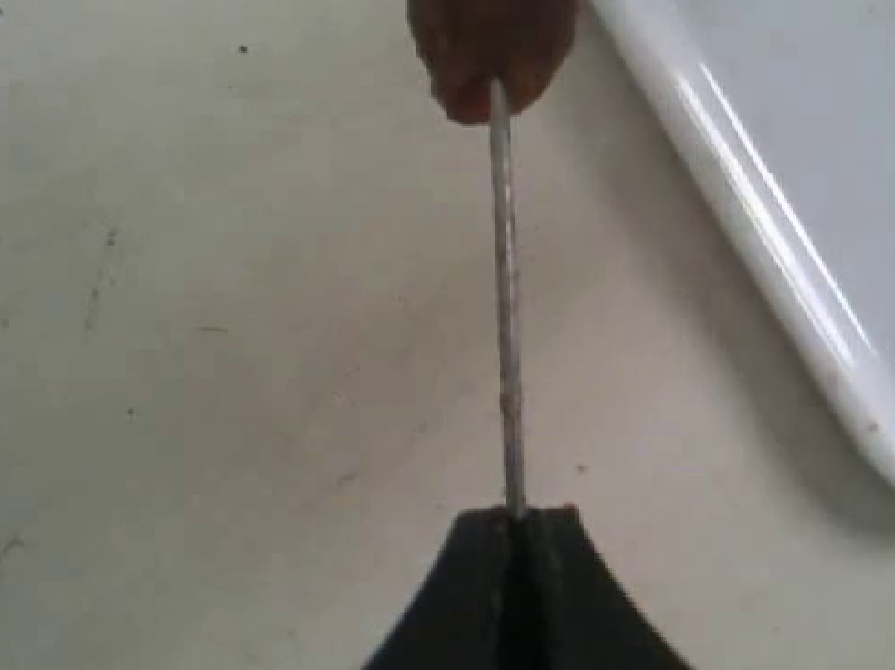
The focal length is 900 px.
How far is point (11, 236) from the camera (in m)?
0.201
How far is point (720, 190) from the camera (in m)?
0.204
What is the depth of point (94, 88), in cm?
20.5
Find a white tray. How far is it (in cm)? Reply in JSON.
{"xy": [873, 104], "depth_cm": 21.4}
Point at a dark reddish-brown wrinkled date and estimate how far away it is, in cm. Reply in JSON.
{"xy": [492, 2], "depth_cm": 10.5}
